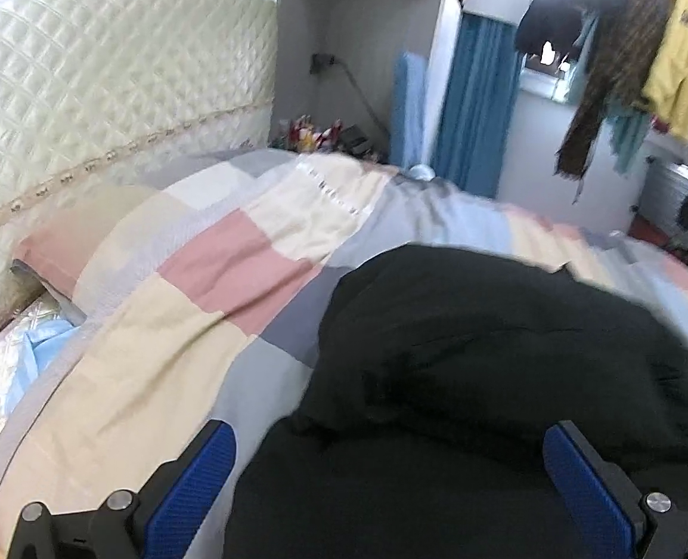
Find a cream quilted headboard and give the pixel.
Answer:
(65, 103)

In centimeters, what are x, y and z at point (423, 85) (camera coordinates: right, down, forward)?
(24.5, -65.9, 108.8)

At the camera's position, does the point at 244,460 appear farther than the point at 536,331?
Yes

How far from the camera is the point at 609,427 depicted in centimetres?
21.7

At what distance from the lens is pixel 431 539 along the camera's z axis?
19.8 centimetres

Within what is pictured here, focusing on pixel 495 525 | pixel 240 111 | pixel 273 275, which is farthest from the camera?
pixel 240 111

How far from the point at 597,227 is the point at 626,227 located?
214mm

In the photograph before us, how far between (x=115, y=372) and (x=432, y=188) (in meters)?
0.78

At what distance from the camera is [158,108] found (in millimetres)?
623

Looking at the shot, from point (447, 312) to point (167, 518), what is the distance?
225 mm

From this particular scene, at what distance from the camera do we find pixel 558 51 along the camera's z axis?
124.7cm

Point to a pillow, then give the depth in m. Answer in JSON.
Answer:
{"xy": [77, 234], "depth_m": 0.435}

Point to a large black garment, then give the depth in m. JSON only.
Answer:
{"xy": [488, 354], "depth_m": 0.236}

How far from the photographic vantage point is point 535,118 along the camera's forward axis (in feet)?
5.77

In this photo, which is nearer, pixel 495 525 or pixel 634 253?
pixel 495 525

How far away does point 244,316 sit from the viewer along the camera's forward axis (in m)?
0.43

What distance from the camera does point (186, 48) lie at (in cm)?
62.4

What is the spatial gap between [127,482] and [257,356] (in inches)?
7.48

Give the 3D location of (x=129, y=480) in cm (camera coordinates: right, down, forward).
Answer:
(-19.0, 16.1, 23.8)

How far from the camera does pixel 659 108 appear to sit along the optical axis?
79.7cm
